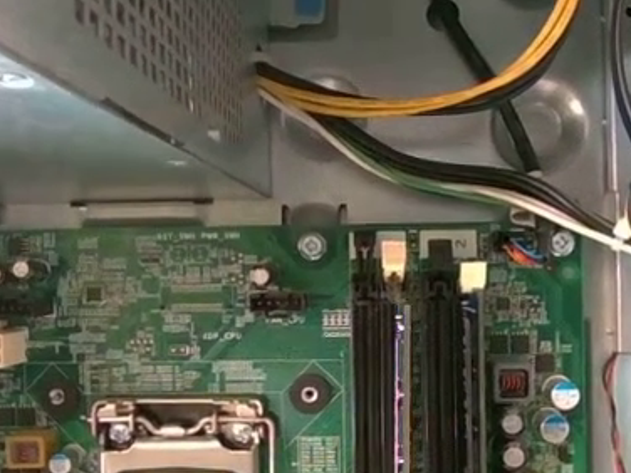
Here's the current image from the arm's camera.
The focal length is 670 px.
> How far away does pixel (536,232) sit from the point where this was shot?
18.8 cm
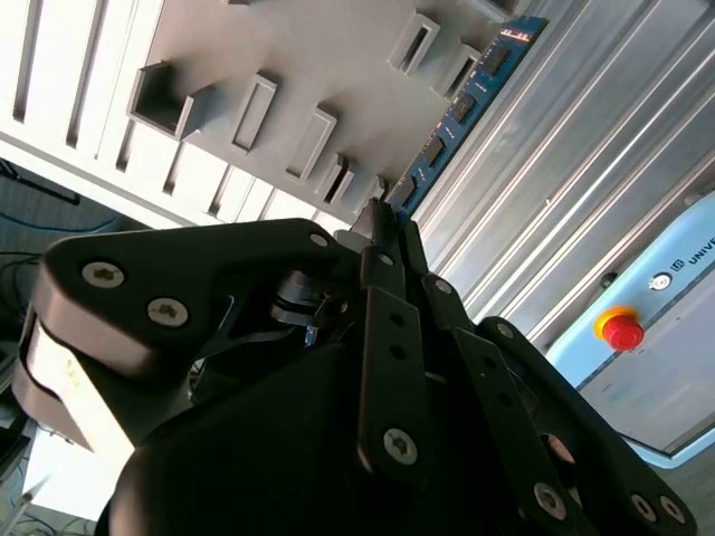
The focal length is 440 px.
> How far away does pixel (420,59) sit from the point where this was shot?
28.3 cm
